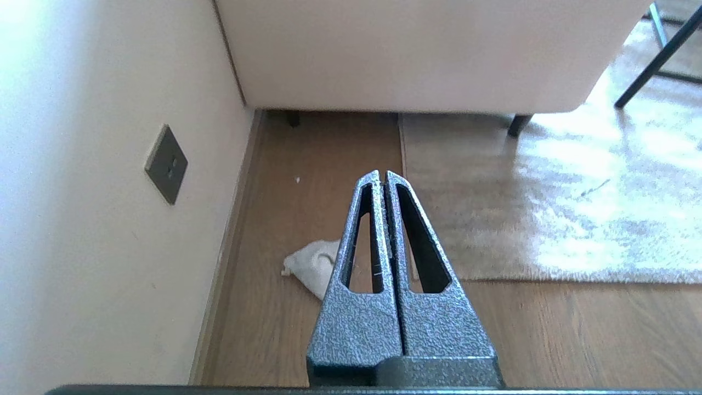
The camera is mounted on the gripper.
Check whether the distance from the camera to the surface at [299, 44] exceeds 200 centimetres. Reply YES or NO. NO.
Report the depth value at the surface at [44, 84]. 30.0 centimetres.
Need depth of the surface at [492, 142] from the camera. 102.7 centimetres.
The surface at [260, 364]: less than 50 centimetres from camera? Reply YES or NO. NO.
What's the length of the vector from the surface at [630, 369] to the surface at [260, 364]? 73.3 centimetres.
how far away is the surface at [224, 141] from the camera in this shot 74.7 centimetres.
